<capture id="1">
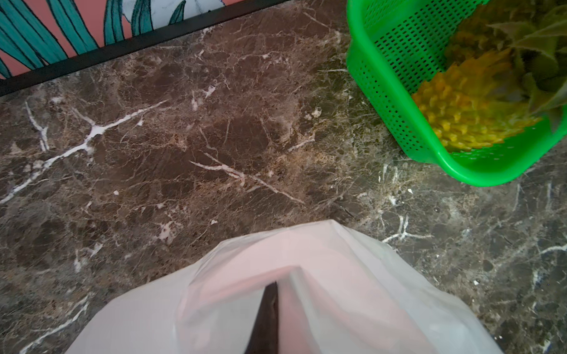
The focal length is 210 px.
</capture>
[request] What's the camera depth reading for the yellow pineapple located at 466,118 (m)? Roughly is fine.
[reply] 0.22 m
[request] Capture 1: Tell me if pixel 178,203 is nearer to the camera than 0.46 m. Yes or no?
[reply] yes
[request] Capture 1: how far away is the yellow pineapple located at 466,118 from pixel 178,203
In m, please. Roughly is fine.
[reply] 0.35 m
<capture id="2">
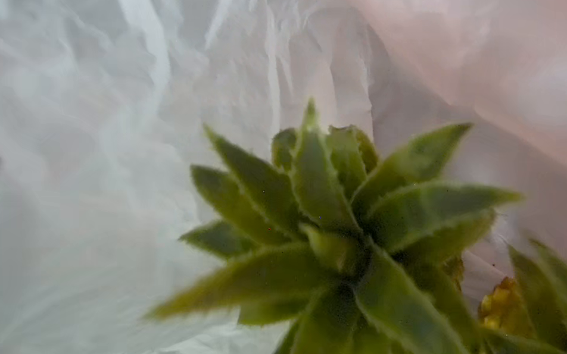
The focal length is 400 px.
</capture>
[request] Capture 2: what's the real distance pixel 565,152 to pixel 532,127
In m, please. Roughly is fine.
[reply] 0.03 m
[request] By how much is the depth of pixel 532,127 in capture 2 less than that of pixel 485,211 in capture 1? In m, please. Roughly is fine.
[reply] 0.07 m
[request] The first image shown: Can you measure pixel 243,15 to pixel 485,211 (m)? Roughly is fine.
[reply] 0.47 m
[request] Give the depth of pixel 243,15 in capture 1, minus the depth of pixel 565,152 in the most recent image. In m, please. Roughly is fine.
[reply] 0.06 m
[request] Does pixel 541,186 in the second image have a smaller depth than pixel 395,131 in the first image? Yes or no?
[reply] yes
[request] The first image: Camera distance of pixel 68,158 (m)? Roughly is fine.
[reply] 0.27 m
